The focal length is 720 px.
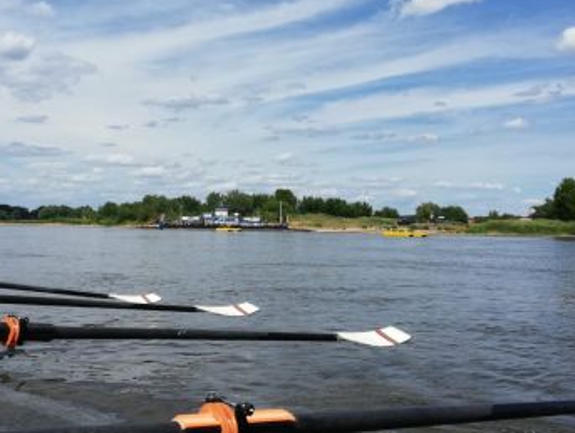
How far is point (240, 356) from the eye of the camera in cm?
1242

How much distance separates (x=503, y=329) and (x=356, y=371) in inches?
256

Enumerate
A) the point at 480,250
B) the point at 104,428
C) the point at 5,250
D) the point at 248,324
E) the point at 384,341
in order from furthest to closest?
the point at 480,250, the point at 5,250, the point at 248,324, the point at 384,341, the point at 104,428

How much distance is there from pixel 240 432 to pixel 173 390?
7.50m

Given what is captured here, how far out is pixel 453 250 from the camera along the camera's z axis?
207 feet

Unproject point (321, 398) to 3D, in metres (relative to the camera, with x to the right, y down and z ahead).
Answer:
(0.44, 2.43, 9.78)

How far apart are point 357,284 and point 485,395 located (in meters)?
17.7

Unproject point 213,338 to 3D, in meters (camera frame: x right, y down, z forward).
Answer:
(-0.63, 1.03, 6.11)

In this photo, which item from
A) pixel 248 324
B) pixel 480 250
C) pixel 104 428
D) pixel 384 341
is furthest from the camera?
pixel 480 250

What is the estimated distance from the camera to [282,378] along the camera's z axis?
35.4ft

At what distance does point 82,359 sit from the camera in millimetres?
11507

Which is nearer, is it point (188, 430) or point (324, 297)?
point (188, 430)

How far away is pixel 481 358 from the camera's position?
13.0 meters

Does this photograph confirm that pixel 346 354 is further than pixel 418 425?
Yes

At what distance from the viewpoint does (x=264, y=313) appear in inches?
739

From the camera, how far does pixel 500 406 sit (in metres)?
3.88

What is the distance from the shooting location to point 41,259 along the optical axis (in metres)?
39.5

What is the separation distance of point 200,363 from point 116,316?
17.8 ft

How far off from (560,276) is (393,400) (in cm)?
2656

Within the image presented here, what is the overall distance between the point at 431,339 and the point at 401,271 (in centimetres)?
2117

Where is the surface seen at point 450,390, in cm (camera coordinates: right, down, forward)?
(229, 245, 1048)

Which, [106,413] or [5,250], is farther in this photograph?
[5,250]

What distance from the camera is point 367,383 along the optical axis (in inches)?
417
